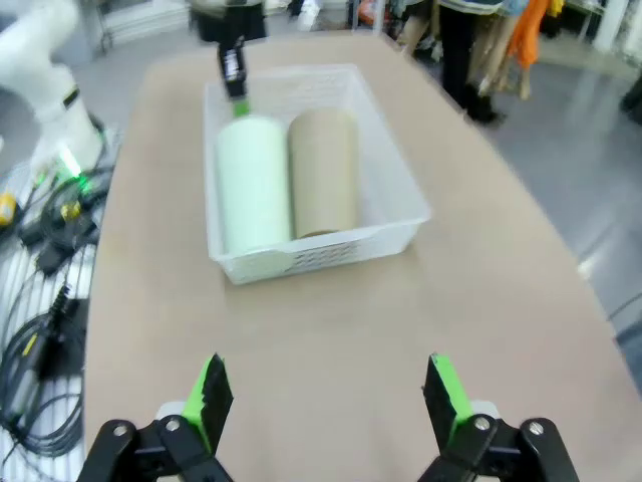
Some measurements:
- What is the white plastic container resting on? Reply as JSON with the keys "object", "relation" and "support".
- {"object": "white plastic container", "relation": "on", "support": "table"}
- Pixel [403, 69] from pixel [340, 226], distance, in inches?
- A straight line from pixel [403, 69] to pixel [340, 226] would be 19.8 inches long.
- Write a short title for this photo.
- Robot workspace with two rolls
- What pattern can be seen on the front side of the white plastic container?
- It has a grid of small holes.
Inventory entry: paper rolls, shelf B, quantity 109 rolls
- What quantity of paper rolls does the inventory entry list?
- 109 rolls
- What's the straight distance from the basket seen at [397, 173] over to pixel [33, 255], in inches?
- From the basket seen at [397, 173] to pixel [33, 255] it is 27.2 inches.
